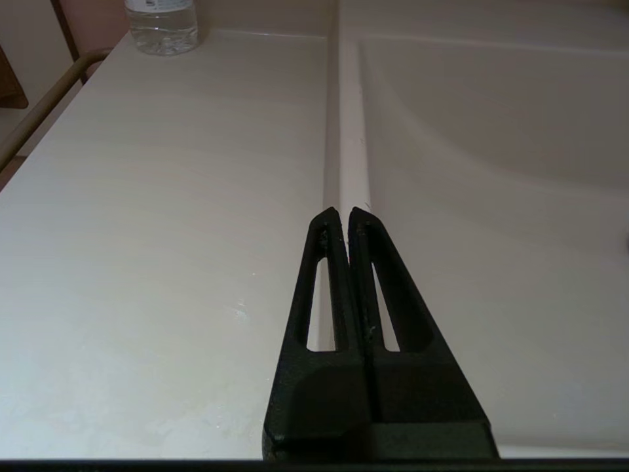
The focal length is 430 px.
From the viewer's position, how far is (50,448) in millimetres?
197

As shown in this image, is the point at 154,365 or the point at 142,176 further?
the point at 142,176

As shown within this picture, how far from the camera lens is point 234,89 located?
1.409 feet

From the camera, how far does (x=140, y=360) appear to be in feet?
0.756

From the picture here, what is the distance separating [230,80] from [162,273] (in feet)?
0.825

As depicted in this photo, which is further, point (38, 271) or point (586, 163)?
point (586, 163)

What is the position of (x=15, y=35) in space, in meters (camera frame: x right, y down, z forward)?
(-0.410, -0.275, 0.573)

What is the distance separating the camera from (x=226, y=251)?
28.7cm

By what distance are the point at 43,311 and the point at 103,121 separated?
20.8cm

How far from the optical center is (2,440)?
0.652ft

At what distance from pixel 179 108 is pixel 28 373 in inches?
10.62

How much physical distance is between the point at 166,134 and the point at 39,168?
0.343 ft

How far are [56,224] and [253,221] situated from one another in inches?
5.54

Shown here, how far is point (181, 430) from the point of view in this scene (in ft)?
0.678

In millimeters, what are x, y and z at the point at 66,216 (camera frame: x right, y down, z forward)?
(-180, -14, 304)

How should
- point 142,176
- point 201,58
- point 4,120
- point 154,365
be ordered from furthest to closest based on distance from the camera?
point 4,120 → point 201,58 → point 142,176 → point 154,365

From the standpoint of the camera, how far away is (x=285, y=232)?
0.988ft

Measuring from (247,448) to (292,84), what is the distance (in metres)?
0.348

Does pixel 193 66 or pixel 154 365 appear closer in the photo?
pixel 154 365

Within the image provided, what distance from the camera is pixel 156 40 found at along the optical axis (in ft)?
1.532

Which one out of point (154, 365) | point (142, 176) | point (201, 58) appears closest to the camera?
point (154, 365)

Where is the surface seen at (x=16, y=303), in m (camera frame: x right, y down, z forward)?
(-0.181, 0.041, 0.252)

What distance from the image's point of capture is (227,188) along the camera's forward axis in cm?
33.0
